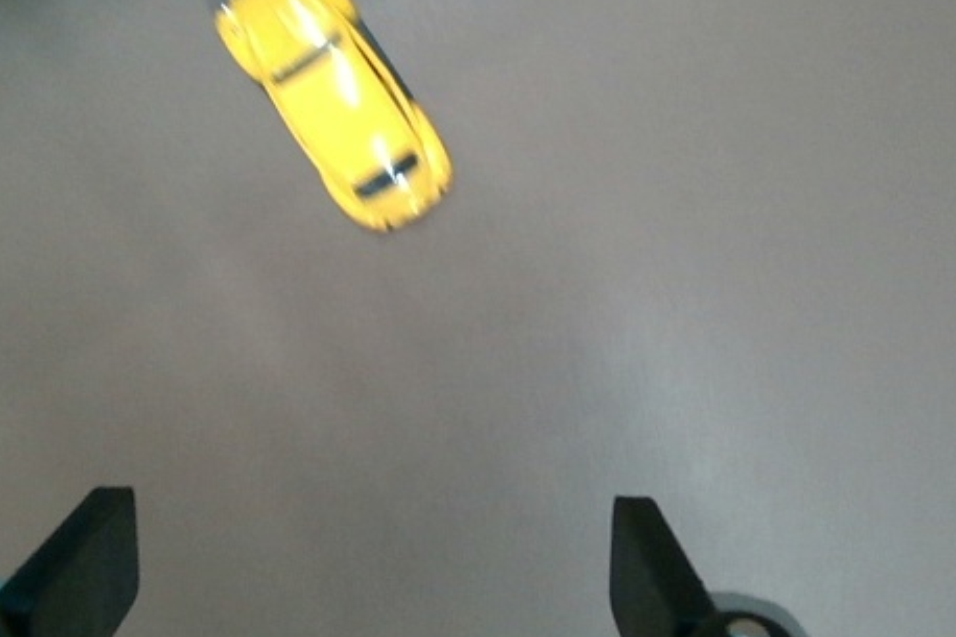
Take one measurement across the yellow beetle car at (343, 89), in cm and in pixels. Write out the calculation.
Physical size: about 4.4 cm
Edges: (289, 128), (388, 59)
Size in the image = sqrt((388 - 289)^2 + (128 - 59)^2) = 121 px
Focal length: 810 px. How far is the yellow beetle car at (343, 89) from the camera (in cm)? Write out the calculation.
Depth = focal length * physical size / size in the image = 810 * 4.4 / 121 = 29.5 cm
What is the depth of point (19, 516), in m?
0.35
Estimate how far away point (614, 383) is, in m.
0.34
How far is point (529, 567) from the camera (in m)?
0.36
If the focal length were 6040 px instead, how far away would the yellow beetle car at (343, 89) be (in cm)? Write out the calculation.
Depth = focal length * physical size / size in the image = 6040 * 4.4 / 121 = 219.6 cm
